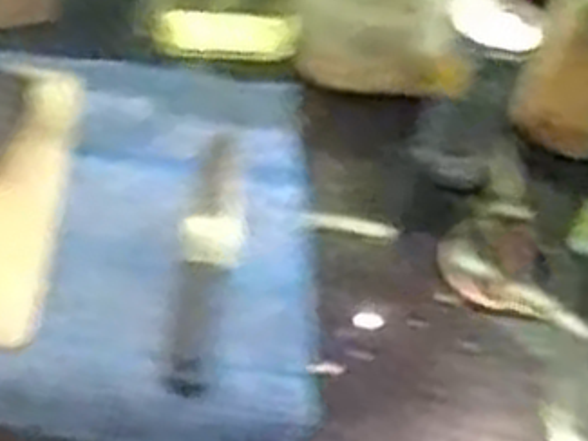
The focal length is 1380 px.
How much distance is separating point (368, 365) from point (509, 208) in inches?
7.12

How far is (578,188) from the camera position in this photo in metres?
1.106

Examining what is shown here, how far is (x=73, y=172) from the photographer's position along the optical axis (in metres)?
0.964

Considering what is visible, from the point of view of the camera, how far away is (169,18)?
1056mm

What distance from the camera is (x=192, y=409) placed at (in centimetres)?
87.5

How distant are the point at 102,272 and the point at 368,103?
0.887ft

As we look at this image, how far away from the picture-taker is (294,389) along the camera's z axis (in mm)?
894

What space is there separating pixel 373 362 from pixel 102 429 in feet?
0.595

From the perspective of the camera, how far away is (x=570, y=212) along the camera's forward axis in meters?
1.127

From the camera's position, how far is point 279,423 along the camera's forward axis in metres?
0.882

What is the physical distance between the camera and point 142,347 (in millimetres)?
886

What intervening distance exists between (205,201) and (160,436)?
0.183 meters

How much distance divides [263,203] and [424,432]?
202mm

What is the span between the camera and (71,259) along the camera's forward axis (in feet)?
3.042

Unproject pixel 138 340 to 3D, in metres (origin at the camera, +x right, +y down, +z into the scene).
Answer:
(-0.100, 0.078, 0.890)

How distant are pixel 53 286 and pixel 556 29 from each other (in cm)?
41.2

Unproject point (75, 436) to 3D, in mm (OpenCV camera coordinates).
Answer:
(-139, 138, 875)

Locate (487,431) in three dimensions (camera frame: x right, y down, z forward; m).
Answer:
(0.120, 0.132, 0.897)
